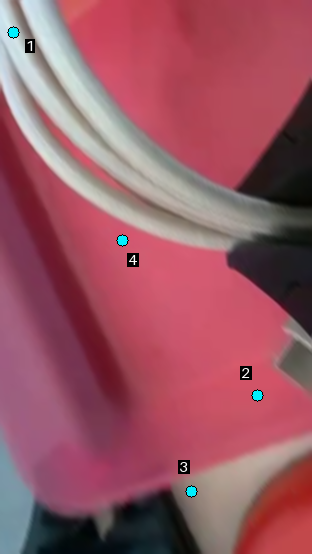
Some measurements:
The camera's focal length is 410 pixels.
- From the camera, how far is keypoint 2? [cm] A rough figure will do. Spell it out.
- sixteen centimetres
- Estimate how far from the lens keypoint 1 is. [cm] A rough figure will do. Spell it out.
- seven centimetres
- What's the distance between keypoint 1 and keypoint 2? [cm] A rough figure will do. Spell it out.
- fifteen centimetres
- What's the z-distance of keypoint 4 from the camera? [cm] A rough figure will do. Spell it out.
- eighteen centimetres
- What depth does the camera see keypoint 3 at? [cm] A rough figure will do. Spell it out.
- eighteen centimetres
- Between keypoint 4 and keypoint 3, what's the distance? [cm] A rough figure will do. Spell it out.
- eleven centimetres
